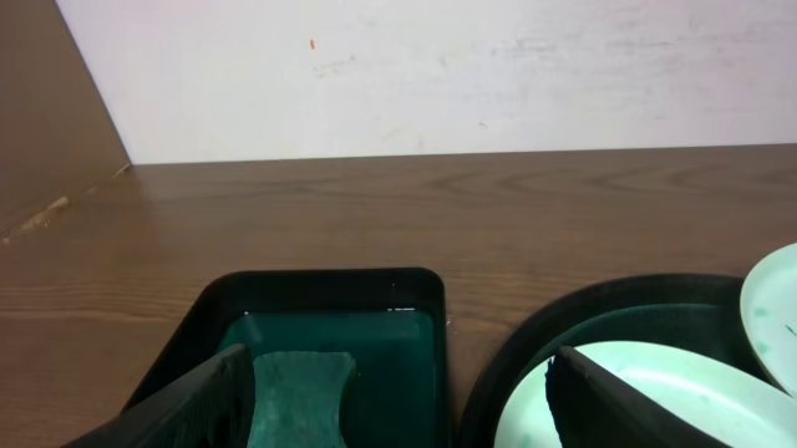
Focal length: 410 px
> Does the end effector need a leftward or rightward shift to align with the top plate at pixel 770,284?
right
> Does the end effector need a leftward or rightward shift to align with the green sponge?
left
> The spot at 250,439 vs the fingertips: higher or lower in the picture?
lower
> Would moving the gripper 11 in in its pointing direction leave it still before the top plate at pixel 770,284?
nope
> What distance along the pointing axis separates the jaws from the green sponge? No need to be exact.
around 4 in
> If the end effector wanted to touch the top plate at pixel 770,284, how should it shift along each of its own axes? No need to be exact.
right 10 in, then down 4 in, then forward 7 in
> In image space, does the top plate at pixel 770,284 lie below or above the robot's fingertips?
above
